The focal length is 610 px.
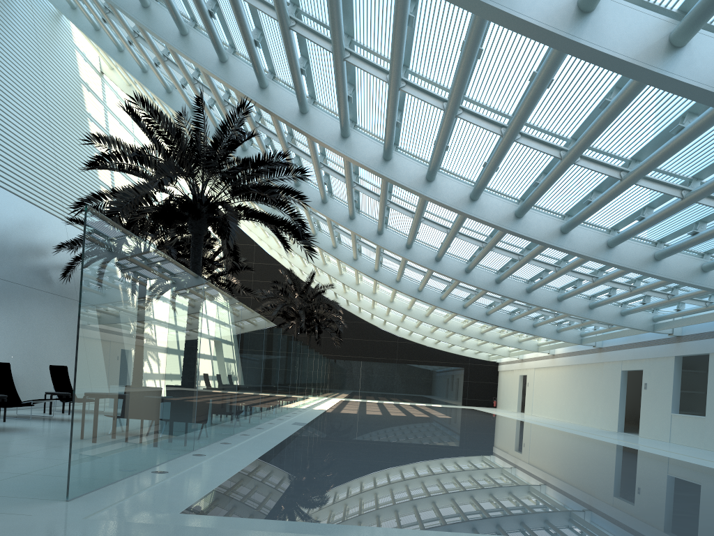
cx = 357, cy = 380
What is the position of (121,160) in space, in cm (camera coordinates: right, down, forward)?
(-438, -411, 1132)

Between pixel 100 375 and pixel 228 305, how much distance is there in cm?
527

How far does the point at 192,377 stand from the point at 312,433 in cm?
560

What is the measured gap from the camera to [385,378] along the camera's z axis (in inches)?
1643

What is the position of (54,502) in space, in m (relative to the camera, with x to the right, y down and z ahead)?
(-2.65, 1.07, 5.33)

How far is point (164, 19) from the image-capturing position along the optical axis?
12.2 meters

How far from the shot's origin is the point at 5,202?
1593cm

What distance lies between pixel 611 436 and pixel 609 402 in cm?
395

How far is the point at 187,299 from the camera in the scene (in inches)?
336

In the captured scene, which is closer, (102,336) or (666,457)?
(102,336)

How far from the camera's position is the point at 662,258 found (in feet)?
38.9

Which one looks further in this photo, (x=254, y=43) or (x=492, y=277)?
(x=492, y=277)

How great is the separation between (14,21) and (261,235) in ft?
63.0

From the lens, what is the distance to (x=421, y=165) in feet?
39.8

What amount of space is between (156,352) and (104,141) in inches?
267

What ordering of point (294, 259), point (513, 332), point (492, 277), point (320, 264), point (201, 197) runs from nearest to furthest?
point (201, 197) → point (492, 277) → point (513, 332) → point (320, 264) → point (294, 259)

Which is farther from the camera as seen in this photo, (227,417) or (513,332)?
(513,332)

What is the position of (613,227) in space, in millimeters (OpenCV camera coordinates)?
(5083, -3045, 12026)

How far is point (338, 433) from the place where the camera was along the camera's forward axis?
575 inches

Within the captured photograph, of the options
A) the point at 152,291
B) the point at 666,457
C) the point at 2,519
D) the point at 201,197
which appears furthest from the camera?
the point at 666,457

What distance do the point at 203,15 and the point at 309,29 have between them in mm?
2640

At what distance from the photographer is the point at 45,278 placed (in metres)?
17.4

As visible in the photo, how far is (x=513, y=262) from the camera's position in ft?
54.8
